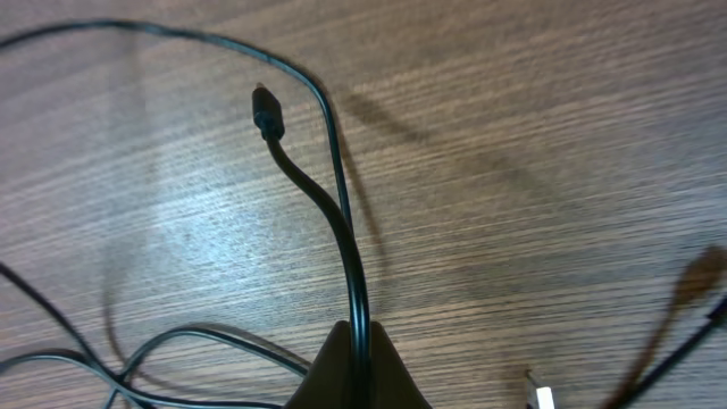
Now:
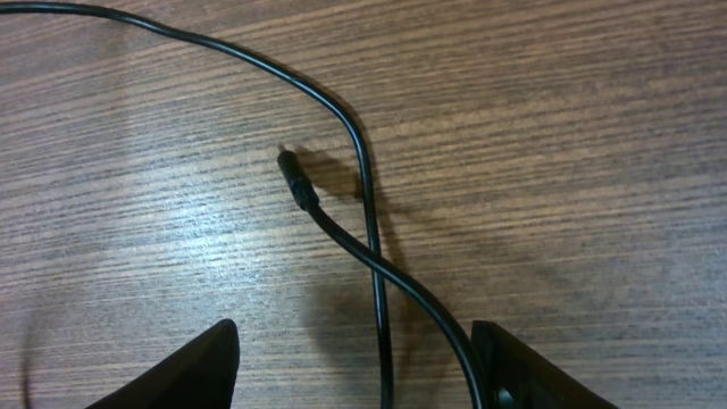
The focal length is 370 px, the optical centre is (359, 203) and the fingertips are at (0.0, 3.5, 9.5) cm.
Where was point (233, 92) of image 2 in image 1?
[225, 75]
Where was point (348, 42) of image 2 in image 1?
[308, 27]
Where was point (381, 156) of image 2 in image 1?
[341, 112]
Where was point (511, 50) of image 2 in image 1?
[431, 22]
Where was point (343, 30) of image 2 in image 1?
[304, 18]
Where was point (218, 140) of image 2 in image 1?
[217, 114]
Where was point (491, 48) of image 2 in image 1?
[416, 22]
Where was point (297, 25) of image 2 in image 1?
[268, 17]
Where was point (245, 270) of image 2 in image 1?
[248, 211]
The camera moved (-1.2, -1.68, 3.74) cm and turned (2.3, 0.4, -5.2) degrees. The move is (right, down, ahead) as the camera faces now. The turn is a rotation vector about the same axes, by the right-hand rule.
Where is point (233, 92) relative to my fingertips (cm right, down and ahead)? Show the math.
In image 1: (225, 75)
Lens distortion: small
With the camera's turn undone = (225, 75) rotated by (-2.3, -0.4, 5.2) degrees = (235, 80)
Parallax in y = 80 − 92 = -12 px
Pixels from centre = 80 − 203 = -123 px
Depth = (focal length × move down − pixels from centre × move ahead) ÷ parallax = (370 × (-1.68) − (-123) × 3.74) ÷ (-12) = (-621.6 − (-460.02)) ÷ (-12) = -161.58 ÷ (-12) = 13.5 cm
Right of the camera = (x − centre x) × depth ÷ focal length = (233 − 359) × 13.5 ÷ 370 = -4.6 cm
Down from the camera = (y − centre y) × depth ÷ focal length = (92 − 203) × 13.5 ÷ 370 = -4.0 cm
From the fingertips = (right, down, depth) − fingertips = (-4.6, -4.0, 13.5) − (0.0, 3.5, 9.5) = (-4.6, -7.5, 4.0) cm
If I closed now, would that point be between the fingertips? no
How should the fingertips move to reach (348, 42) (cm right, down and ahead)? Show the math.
In image 1: (308, 27)
Lens distortion: small
With the camera's turn undone = (308, 27) rotated by (-2.3, -0.4, 5.2) degrees = (322, 41)
Parallax in x = 322 − 348 = -26 px
Pixels from centre = 322 − 359 = -37 px
Depth = (focal length × move right − pixels from centre × move ahead) ÷ parallax = (370 × (-1.2) − (-37) × 3.74) ÷ (-26) = (-444 − (-138.38)) ÷ (-26) = -305.62 ÷ (-26) = 11.8 cm
Right of the camera = (x − centre x) × depth ÷ focal length = (348 − 359) × 11.8 ÷ 370 = -0.4 cm
Down from the camera = (y − centre y) × depth ÷ focal length = (42 − 203) × 11.8 ÷ 370 = -5.1 cm
From the fingertips = (right, down, depth) − fingertips = (-0.4, -5.1, 11.8) − (0.0, 3.5, 9.5) = (-0.4, -8.6, 2.3) cm
If I closed now, would that point be between the fingertips? no
